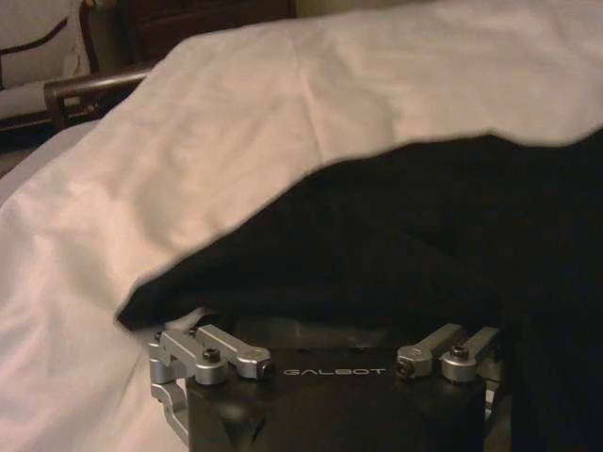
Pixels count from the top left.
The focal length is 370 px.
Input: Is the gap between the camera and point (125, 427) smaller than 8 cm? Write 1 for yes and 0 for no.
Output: 0
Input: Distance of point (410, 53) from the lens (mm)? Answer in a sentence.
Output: Seen from the camera, point (410, 53) lies at a depth of 628 mm.
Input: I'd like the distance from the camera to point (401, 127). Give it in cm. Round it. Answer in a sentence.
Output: The camera is separated from point (401, 127) by 39 cm.
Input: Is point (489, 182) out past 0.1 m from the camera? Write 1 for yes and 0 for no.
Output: 1
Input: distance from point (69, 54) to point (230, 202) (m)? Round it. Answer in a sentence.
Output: The actual distance between point (69, 54) and point (230, 202) is close to 2.89 m.
